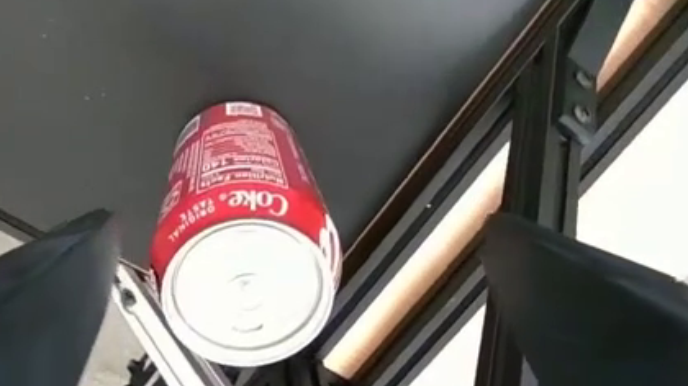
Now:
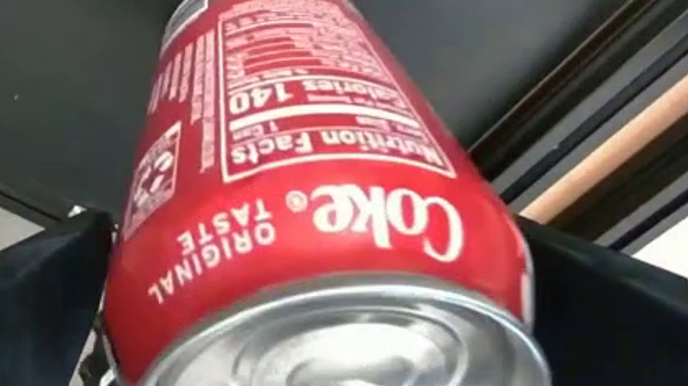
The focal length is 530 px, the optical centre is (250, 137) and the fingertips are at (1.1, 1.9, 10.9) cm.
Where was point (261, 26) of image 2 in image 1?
[221, 136]
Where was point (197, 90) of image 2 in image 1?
[189, 166]
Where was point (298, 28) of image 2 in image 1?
[239, 136]
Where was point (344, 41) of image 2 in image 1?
[260, 140]
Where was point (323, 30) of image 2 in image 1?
[251, 136]
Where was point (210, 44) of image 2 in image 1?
[197, 146]
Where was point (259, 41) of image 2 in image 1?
[219, 143]
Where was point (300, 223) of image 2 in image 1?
[223, 204]
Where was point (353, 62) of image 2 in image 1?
[260, 149]
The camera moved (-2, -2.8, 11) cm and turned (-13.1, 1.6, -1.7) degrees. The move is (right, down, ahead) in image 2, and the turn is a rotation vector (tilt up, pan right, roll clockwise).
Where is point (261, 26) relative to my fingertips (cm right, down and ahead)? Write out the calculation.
In image 1: (221, 136)
Lens distortion: small
Without the rotation = (221, 136) rotated by (13.1, -1.6, 1.7) degrees = (207, 11)
Disparity in x = 207 - 261 = -54 px
Pixels from centre = 207 - 250 = -43 px
Depth = (focal length · move right - pixels from centre · move ahead) / disparity = (530 · (-2) - (-43) · 11) / (-54) = (-1060 - (-473)) / (-54) = -587 / (-54) = 10.9 cm
Right of the camera = (x - centre x) · depth / focal length = (261 - 250) · 10.9 / 530 = 0.2 cm
Down from the camera = (y - centre y) · depth / focal length = (26 - 137) · 10.9 / 530 = -2.3 cm
From the fingertips = (right, down, depth) - fingertips = (0.2, -2.3, 10.9) - (1.1, 1.9, 10.9) = (-0.9, -4.2, 0.0) cm
Between the fingers? no
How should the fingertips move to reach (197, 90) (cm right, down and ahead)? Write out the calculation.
In image 1: (189, 166)
Lens distortion: small
Without the rotation = (189, 166) rotated by (13.1, -1.6, 1.7) degrees = (174, 42)
Disparity in y = 42 - 90 = -48 px
Pixels from centre = 42 - 137 = -95 px
Depth = (focal length · move down - pixels from centre · move ahead) / disparity = (530 · (-2.8) - (-95) · 11) / (-48) = (-1484 - (-1045)) / (-48) = -439 / (-48) = 9.1 cm
Right of the camera = (x - centre x) · depth / focal length = (197 - 250) · 9.1 / 530 = -0.9 cm
Down from the camera = (y - centre y) · depth / focal length = (90 - 137) · 9.1 / 530 = -0.8 cm
From the fingertips = (right, down, depth) - fingertips = (-0.9, -0.8, 9.1) - (1.1, 1.9, 10.9) = (-2.0, -2.7, -1.8) cm
Between the fingers? no
